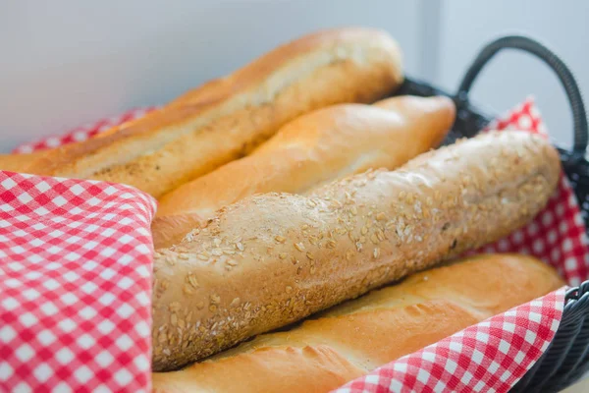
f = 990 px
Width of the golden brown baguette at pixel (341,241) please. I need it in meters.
0.073 meters
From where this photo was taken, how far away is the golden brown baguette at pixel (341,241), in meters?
0.638 meters
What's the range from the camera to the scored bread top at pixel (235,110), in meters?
0.763 meters
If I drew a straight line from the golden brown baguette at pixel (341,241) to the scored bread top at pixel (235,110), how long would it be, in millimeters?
174 millimeters
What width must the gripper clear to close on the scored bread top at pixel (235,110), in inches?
2.3 inches
